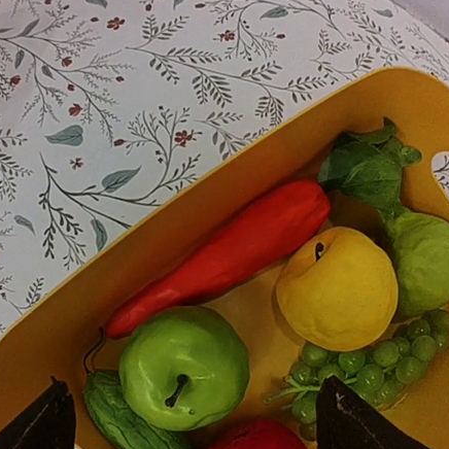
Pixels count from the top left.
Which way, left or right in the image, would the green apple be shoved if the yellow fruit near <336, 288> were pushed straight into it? Left.
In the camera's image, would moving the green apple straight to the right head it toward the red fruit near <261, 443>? Yes.
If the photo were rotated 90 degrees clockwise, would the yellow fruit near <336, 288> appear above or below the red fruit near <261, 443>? Below.
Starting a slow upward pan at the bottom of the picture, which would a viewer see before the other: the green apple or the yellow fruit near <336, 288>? The green apple.
